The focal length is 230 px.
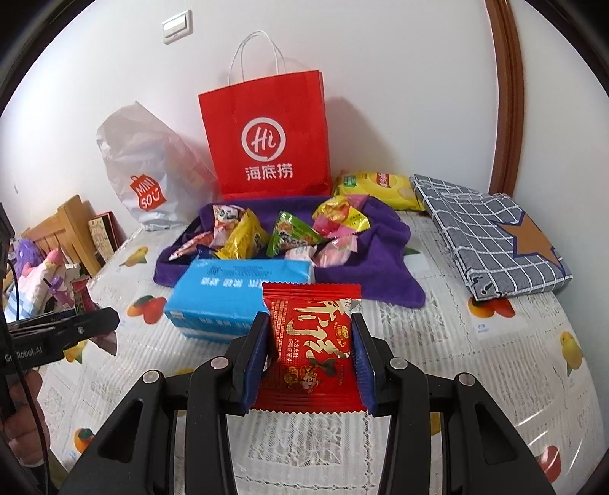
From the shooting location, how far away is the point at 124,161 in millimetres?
329

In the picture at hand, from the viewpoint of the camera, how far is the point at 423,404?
0.176ft

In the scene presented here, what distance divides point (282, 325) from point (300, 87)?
368 mm

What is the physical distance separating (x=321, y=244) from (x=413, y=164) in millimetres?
349

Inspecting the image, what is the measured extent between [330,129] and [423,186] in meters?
0.237

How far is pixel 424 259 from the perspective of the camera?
31.3cm

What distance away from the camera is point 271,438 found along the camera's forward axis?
0.156m

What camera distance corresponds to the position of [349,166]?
0.510m

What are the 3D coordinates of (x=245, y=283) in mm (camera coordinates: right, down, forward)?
(-64, 24, 228)

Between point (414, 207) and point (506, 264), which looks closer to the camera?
point (506, 264)

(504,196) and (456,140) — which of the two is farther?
(456,140)

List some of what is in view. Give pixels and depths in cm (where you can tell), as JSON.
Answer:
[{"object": "red paper bag", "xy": [267, 137], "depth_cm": 37.1}, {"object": "wooden chair", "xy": [72, 229]}, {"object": "folded grey checked cloth", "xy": [491, 236], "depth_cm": 31.9}, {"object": "yellow chip bag", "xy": [377, 187], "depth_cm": 43.8}, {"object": "white plastic bag", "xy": [149, 183], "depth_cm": 39.5}, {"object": "purple towel", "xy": [385, 274], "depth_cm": 26.1}]

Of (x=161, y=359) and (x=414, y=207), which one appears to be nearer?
(x=161, y=359)

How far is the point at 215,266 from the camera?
25.2cm

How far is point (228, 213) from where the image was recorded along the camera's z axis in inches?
14.06

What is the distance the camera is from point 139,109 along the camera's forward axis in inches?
12.28

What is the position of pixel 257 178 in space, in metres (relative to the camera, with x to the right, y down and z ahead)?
(-0.101, -0.156, 0.427)

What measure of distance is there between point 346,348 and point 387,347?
0.061 ft
